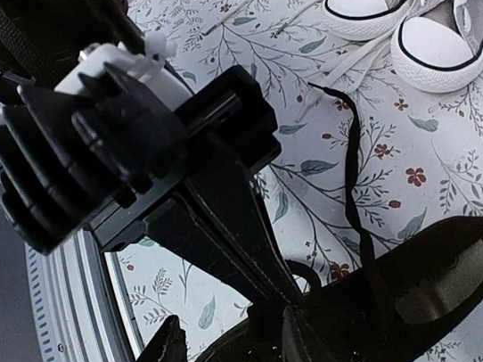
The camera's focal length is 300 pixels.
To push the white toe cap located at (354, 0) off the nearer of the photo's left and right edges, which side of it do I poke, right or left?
left
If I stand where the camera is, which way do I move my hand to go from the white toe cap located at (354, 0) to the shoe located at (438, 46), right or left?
right
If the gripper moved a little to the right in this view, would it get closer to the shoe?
yes
